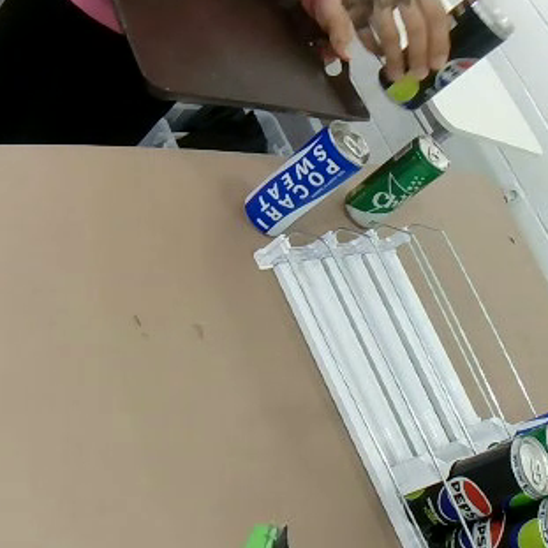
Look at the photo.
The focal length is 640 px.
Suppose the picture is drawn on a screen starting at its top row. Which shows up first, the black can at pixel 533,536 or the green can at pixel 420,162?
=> The green can.
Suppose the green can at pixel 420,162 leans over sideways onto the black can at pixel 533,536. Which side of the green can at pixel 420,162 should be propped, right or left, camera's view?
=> Right.
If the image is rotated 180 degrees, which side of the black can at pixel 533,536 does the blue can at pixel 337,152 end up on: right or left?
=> Right.
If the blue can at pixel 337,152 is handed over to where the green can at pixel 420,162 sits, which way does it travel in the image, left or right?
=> Right.
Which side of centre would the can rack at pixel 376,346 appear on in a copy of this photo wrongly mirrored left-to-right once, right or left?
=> Left.
